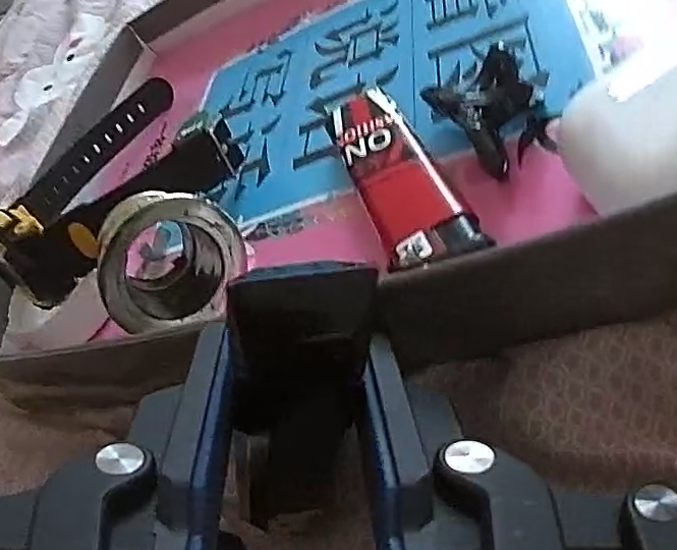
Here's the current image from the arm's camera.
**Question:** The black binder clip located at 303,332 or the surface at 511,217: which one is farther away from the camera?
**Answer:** the surface at 511,217

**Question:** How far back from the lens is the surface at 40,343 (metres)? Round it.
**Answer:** 0.21 metres

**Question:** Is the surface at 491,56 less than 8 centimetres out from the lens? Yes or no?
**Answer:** no

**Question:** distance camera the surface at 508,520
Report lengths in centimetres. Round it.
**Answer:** 7 centimetres

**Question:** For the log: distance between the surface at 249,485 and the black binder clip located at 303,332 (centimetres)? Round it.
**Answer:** 4 centimetres

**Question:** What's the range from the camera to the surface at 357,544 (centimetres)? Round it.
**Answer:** 14 centimetres

